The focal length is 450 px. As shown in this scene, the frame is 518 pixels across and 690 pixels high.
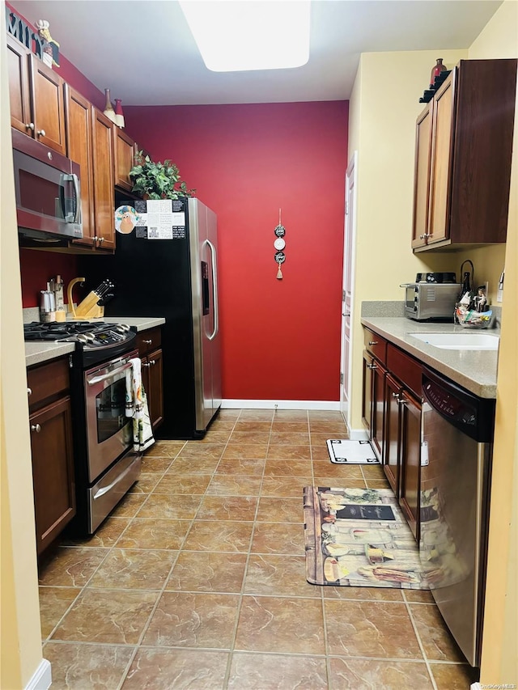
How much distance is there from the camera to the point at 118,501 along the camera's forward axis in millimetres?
2434

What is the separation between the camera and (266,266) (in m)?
4.21

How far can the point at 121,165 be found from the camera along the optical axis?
3330mm

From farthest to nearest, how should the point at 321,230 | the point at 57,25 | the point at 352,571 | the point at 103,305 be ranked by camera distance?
the point at 321,230, the point at 103,305, the point at 57,25, the point at 352,571

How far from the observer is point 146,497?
2.54m

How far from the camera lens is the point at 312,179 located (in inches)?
161

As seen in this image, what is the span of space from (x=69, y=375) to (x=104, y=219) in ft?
4.86

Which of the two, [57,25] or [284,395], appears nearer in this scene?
[57,25]

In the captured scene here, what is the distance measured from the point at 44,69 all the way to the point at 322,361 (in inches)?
119

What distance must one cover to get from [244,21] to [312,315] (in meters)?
2.40

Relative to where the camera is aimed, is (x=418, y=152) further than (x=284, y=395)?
No

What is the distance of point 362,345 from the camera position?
3.46m

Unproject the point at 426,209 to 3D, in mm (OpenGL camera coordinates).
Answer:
(1041, 847, -2834)

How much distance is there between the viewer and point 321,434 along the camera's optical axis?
3.60m

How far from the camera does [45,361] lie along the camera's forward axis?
179 centimetres

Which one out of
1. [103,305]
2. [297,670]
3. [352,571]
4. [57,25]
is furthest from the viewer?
[103,305]

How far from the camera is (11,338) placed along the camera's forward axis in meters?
1.18

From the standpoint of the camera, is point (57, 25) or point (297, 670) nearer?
point (297, 670)

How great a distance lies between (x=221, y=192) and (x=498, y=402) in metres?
3.52

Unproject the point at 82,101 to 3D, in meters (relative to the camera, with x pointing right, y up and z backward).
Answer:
(-1.06, 1.46, -2.72)

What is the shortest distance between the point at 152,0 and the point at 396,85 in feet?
5.54

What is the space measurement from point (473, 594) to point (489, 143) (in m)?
2.11

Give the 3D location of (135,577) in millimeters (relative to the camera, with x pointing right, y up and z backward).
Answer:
(-498, -941, -1836)
